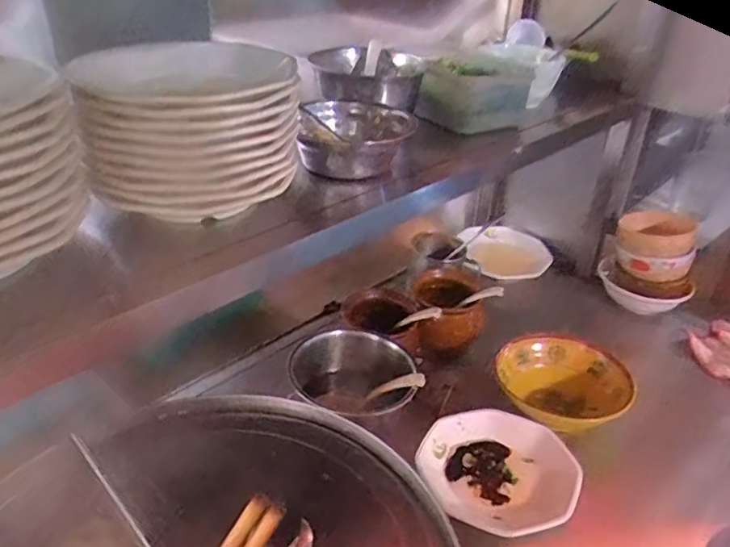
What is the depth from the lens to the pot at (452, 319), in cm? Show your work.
Edge pixels: (448, 267), (448, 352)
Physical size parallel to the image plane ≈ 12.8 cm
Apparent size = 352 - 267 = 85 px
Focal length ≈ 600 px
Distance = focal length * physical size / apparent size = 600 * 12.8 / 85 = 90.4 cm
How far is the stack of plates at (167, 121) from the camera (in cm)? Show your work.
Edge pixels: (78, 125), (298, 125)
Physical size parallel to the image plane ≈ 18.7 cm
Apparent size = 298 - 78 = 220 px
Distance = focal length * physical size / apparent size = 600 * 18.7 / 220 = 51.0 cm
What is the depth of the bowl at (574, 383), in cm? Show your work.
Edge pixels: (497, 351), (627, 410)
Physical size parallel to the image plane ≈ 18.9 cm
Apparent size = sqrt((627 - 497)^2 + (410 - 351)^2) = 143 px
Distance = focal length * physical size / apparent size = 600 * 18.9 / 143 = 79.3 cm
